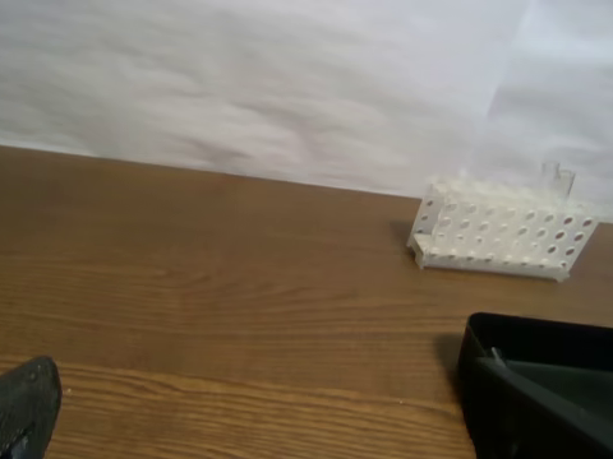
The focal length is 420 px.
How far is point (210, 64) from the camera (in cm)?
56.1
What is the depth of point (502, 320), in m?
0.342
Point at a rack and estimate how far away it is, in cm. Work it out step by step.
Pixel: (502, 228)
Endpoints: (418, 208), (595, 225)
Size in the image = √((595 - 418)² + (225 - 208)²) = 178 px
True size ≈ 18.6 cm
Depth = focal length · true size / size in the image = 420 · 18.6 / 178 = 43.9 cm
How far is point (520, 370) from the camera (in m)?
0.348
